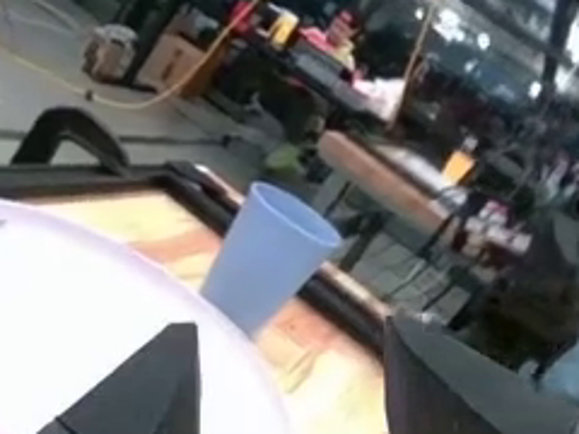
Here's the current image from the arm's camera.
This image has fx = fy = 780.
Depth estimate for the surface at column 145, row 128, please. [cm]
403.0 cm

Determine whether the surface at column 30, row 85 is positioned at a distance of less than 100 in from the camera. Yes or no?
no

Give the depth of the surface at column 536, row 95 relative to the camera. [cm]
447.9 cm

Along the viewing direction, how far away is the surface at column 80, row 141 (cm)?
71.2 cm

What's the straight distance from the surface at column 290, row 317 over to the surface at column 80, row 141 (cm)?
25.4 cm

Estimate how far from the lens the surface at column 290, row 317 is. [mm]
728 mm

